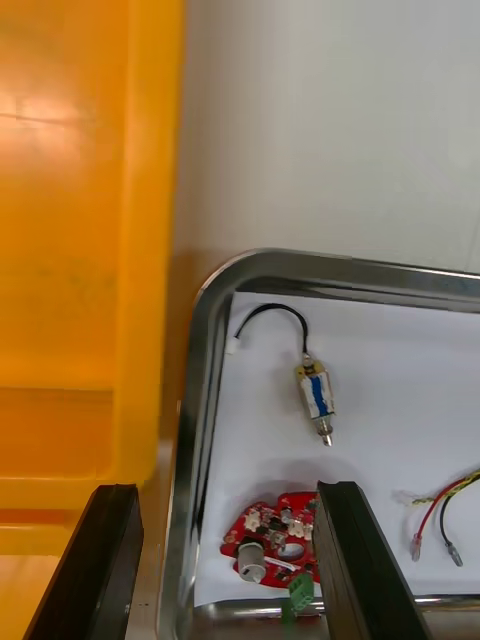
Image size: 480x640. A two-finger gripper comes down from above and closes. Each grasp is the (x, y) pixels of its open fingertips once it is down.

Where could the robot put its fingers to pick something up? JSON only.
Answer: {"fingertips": [[276, 584], [319, 598]]}

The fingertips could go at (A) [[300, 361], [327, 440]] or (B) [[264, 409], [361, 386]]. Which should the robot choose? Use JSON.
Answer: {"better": "B", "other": "slips"}

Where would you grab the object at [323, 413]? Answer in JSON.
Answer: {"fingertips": [[286, 414], [345, 392]]}

